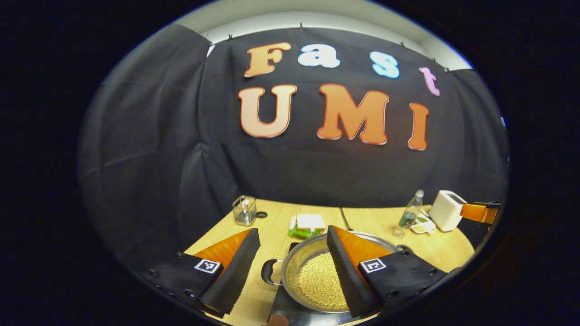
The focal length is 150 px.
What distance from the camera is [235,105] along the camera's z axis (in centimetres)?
67.6

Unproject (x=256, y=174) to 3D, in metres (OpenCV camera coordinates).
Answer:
(-0.177, 0.063, 0.756)

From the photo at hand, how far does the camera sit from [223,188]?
0.760 metres

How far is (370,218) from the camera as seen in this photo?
53.9cm

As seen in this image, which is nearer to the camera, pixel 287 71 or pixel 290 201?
pixel 287 71

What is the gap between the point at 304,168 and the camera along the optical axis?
2.257ft

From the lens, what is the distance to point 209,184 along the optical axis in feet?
2.270

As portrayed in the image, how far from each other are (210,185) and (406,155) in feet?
3.436

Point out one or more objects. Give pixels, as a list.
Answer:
- black induction cooktop (285, 305)
- steel pot (297, 259)

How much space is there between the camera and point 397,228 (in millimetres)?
383

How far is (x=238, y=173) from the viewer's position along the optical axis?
0.782m

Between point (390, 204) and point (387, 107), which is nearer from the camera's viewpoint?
point (387, 107)

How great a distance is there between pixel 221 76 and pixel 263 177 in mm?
746

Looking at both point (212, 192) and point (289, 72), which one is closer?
point (289, 72)

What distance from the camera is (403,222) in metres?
0.358

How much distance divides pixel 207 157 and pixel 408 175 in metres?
1.086

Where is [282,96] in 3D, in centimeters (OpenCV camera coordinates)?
(-3.6, -35.5, 60.2)

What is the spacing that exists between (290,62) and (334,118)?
0.414 metres
